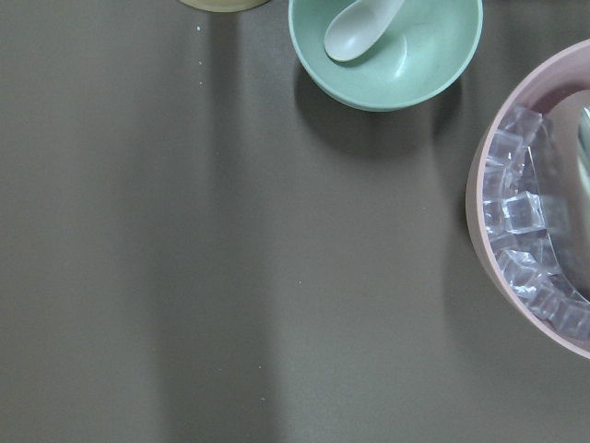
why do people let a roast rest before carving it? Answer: Resting lets the juices settle back into the meat so fewer run out when it's cut.
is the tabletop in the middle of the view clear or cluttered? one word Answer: Clear
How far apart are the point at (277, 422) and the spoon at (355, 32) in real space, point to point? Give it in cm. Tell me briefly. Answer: distance from the point at (277, 422) to the spoon at (355, 32) is roughly 31.7 centimetres
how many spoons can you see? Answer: There is one spoon in view.
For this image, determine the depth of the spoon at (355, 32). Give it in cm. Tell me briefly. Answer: Measured from the camera, the spoon at (355, 32) is 34.3 centimetres away.
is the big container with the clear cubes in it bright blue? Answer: No, it's pale pink.
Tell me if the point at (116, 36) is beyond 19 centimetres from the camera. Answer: Yep.
